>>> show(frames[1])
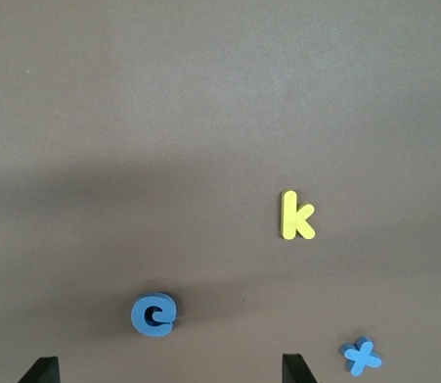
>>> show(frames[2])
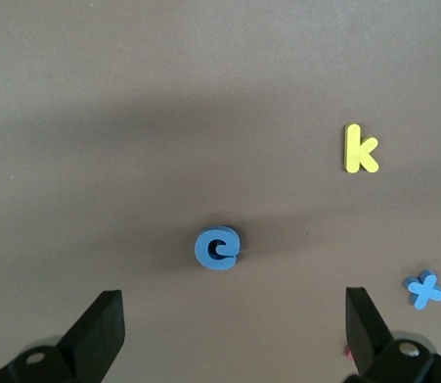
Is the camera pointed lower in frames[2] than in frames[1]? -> Yes
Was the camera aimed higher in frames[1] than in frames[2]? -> Yes
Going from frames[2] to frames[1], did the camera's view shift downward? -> No
